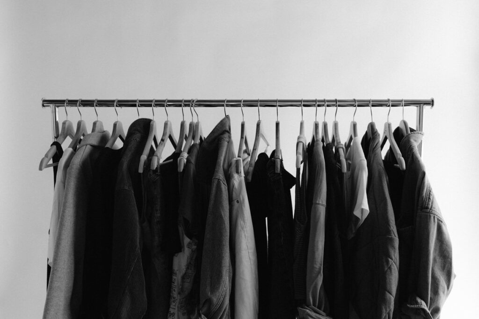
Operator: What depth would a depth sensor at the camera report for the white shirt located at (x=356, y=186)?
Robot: 1.2 m
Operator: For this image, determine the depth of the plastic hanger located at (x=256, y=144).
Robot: 1.3 m
